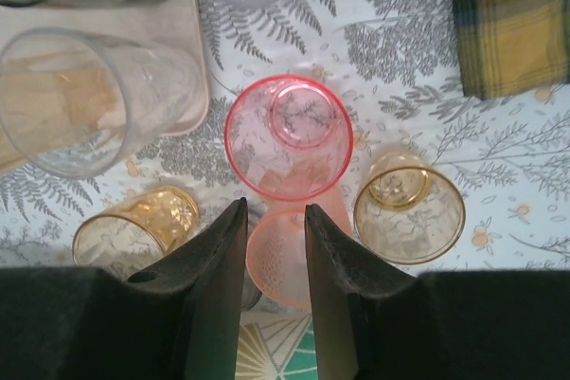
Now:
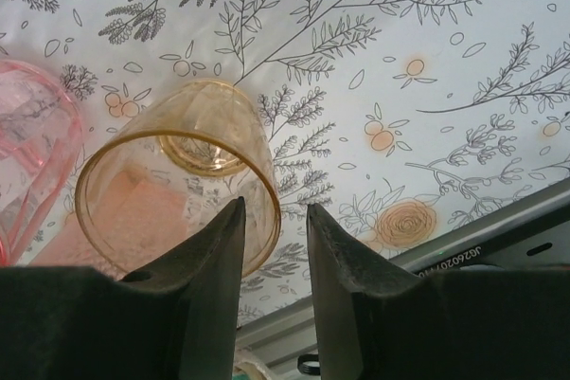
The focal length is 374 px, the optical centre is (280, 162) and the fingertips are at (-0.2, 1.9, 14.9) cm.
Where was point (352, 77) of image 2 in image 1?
[487, 196]
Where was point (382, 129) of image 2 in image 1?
[484, 233]
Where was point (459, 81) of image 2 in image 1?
[541, 231]
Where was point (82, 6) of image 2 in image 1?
[382, 86]
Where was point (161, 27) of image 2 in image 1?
[412, 117]
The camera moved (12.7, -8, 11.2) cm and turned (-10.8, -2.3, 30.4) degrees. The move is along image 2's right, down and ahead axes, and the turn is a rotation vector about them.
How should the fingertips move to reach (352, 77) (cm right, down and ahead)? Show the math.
Match in image 1: (487, 196)
Lens distortion: small
Without the rotation = (487, 196) rotated by (10.8, 2.3, -30.4) degrees = (482, 9)
Parallax in x = 482 - 352 = 130 px
Pixels from centre = 482 - 280 = 202 px
Depth = (focal length * move right - pixels from centre * move ahead) / parallax = (374 * 12.7 - 202 * 11.2) / 130 = (4749.8 - 2262.4) / 130 = 2487.4 / 130 = 19.1 cm
Right of the camera = (x - centre x) * depth / focal length = (352 - 280) * 19.1 / 374 = 3.7 cm
Down from the camera = (y - centre y) * depth / focal length = (77 - 162) * 19.1 / 374 = -4.3 cm
Offset = (right, down, depth) - fingertips = (3.7, -4.3, 19.1) - (-0.2, 1.9, 14.9) = (3.9, -6.2, 4.2) cm
If I closed now, would that point be between the fingertips? no
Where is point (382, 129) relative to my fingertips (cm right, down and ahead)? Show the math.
Match in image 1: (484, 233)
Lens distortion: small
Without the rotation = (484, 233) rotated by (10.8, 2.3, -30.4) degrees = (495, 46)
Parallax in x = 495 - 382 = 113 px
Pixels from centre = 495 - 280 = 215 px
Depth = (focal length * move right - pixels from centre * move ahead) / parallax = (374 * 12.7 - 215 * 11.2) / 113 = (4749.8 - 2408) / 113 = 2341.8 / 113 = 20.7 cm
Right of the camera = (x - centre x) * depth / focal length = (382 - 280) * 20.7 / 374 = 5.6 cm
Down from the camera = (y - centre y) * depth / focal length = (129 - 162) * 20.7 / 374 = -1.8 cm
Offset = (right, down, depth) - fingertips = (5.6, -1.8, 20.7) - (-0.2, 1.9, 14.9) = (5.8, -3.7, 5.8) cm
If I closed now, would that point be between the fingertips? no
